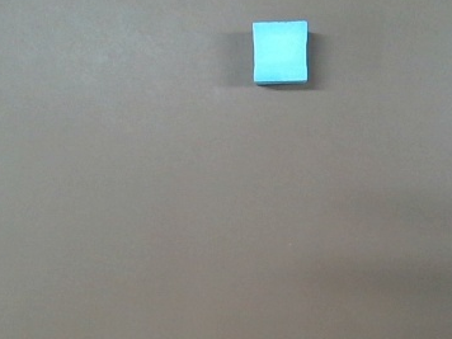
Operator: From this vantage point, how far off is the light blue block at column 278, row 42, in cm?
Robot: 52.6cm
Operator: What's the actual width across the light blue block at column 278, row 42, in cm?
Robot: 5.6cm
